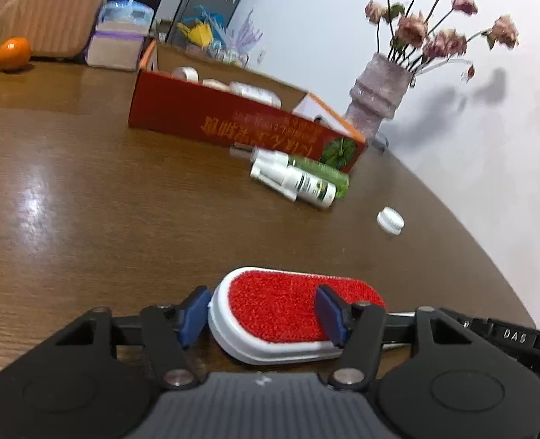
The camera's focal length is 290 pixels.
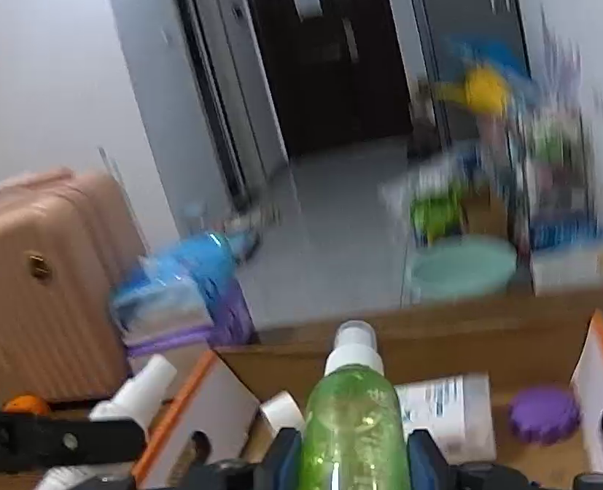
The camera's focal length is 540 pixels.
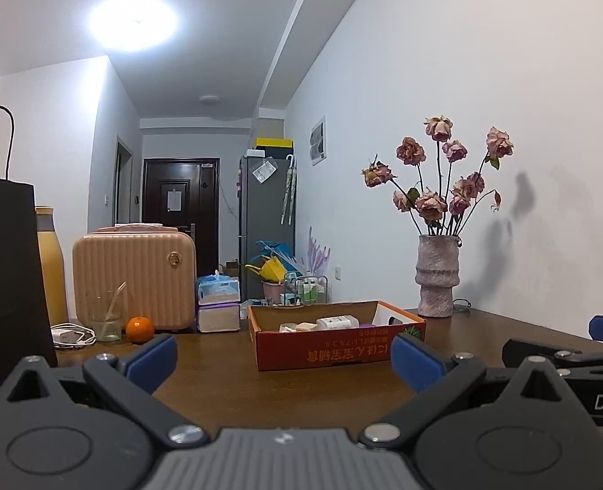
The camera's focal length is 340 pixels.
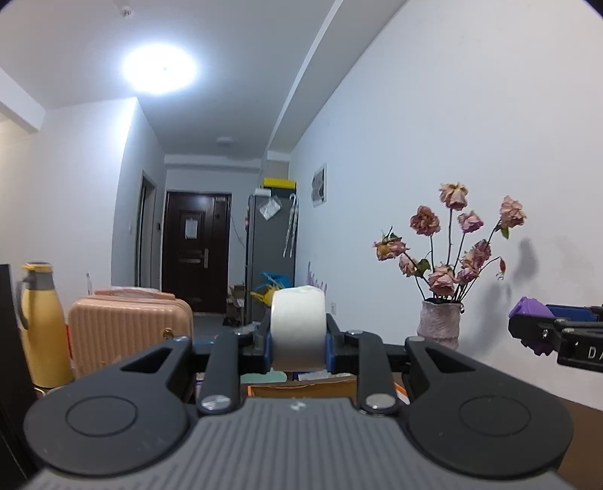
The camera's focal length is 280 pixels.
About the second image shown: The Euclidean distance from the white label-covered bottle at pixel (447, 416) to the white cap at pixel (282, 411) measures 13.2 centimeters.
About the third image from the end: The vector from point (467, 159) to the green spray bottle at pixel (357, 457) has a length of 277.9 centimeters.
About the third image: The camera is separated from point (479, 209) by 101.7 centimeters.
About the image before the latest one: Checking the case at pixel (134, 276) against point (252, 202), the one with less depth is the case at pixel (134, 276).
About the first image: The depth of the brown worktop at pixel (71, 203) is 18.1 centimeters.
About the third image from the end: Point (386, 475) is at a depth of 11.5 centimeters.
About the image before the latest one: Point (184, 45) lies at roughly 256.6 centimeters from the camera.
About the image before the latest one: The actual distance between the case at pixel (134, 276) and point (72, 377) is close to 70.0 centimeters.
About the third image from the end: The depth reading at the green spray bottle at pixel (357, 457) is 11.9 centimeters.
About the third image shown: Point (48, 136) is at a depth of 234.5 centimeters.
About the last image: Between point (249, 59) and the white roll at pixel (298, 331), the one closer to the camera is the white roll at pixel (298, 331).
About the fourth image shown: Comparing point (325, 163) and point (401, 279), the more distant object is point (325, 163).
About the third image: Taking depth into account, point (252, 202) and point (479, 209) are 260.5 centimeters apart.
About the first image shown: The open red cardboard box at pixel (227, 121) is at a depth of 32.8 centimeters.
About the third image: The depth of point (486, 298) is 97.5 centimeters.
